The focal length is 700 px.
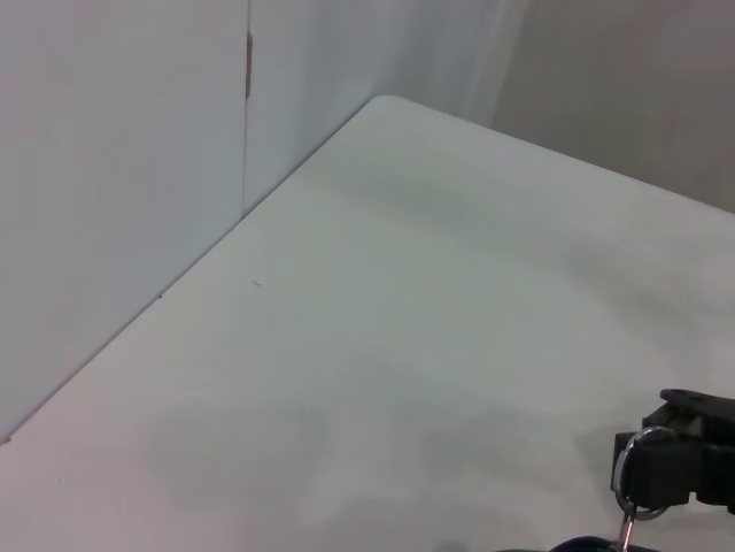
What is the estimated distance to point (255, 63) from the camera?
17.59 inches

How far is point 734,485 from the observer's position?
281mm

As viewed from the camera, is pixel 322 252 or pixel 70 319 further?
pixel 322 252

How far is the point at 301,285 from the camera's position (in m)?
0.49

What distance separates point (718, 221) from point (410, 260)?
1.011 ft

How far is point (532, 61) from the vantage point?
3.929 ft

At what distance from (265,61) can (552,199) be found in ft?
0.97

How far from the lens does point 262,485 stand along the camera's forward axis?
1.242 feet

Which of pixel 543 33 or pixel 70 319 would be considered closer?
pixel 70 319

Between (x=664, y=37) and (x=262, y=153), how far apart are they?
862 mm

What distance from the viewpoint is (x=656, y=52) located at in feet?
3.67

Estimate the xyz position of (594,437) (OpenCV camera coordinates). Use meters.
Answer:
(0.145, 0.098, 0.437)

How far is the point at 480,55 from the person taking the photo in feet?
3.47

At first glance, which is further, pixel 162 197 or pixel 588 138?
pixel 588 138

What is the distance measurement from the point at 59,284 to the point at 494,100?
100.6 cm

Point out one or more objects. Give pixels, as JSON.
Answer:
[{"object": "ring", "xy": [627, 481]}]

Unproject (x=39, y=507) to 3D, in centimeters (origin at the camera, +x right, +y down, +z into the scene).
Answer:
(-15.8, 11.3, 34.9)

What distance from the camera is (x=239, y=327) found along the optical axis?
45.5 centimetres
